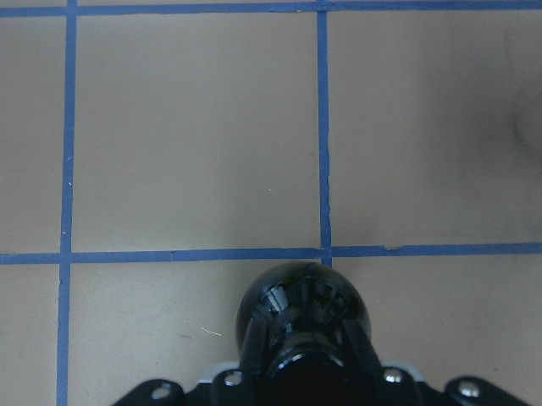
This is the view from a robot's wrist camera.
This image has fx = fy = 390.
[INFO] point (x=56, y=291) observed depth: 36 centimetres
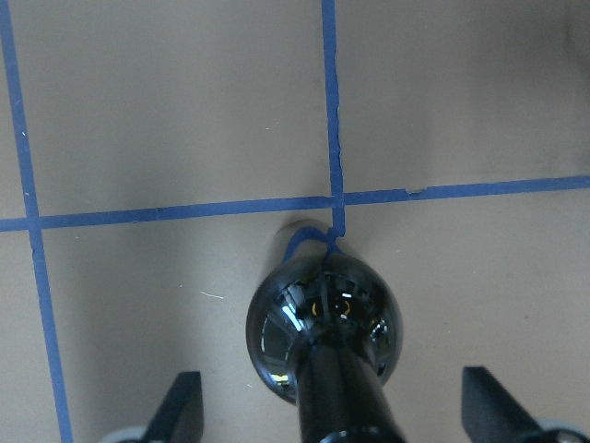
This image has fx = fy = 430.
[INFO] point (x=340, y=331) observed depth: 17 centimetres
